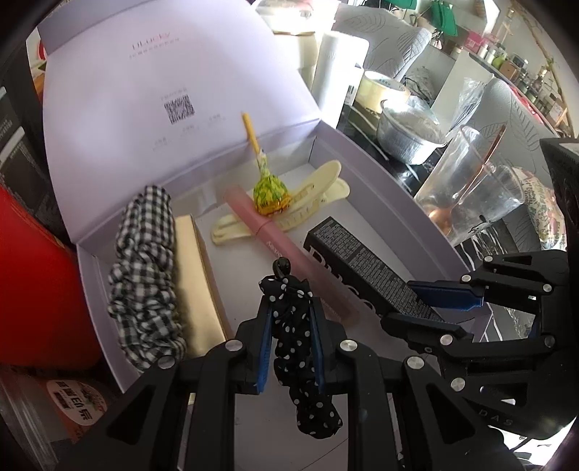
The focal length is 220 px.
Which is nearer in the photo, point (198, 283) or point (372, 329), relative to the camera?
point (198, 283)

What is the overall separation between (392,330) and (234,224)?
13.5cm

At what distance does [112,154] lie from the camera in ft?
0.344

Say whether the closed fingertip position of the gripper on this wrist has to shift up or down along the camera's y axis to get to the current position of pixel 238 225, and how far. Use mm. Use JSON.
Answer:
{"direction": "up", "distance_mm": 50}

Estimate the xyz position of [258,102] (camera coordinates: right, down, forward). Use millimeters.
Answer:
(-23, -110, 146)

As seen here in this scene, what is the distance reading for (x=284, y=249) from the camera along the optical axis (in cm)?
15.4

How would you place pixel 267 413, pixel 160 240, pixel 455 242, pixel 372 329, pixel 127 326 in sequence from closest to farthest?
pixel 127 326
pixel 160 240
pixel 267 413
pixel 372 329
pixel 455 242

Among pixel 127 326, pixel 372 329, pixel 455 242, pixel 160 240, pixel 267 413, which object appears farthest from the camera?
pixel 455 242

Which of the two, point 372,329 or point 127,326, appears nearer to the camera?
point 127,326

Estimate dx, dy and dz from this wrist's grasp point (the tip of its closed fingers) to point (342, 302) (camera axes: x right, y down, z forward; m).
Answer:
(0.039, 0.006, 0.021)

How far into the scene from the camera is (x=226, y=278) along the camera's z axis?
6.29 inches

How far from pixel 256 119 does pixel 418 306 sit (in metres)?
0.175

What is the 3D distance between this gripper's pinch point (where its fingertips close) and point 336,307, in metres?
0.041

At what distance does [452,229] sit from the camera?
164 millimetres

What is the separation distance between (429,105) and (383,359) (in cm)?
196.8

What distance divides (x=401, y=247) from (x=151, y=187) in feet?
0.626

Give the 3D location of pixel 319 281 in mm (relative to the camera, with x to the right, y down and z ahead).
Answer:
(22, 25, 153)

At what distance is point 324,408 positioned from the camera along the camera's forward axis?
0.297 feet

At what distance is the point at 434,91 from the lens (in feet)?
3.896

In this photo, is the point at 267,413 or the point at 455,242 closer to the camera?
the point at 267,413

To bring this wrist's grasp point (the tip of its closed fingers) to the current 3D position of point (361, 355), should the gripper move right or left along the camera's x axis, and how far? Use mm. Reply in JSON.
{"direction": "right", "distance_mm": 27}

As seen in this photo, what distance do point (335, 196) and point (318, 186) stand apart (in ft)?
0.062

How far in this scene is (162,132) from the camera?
0.389ft

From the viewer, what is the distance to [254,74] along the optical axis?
14.1 centimetres

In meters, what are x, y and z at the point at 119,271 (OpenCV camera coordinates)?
(-0.072, 0.011, 0.074)

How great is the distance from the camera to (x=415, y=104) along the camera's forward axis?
4.061 feet

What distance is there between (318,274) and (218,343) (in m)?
0.086
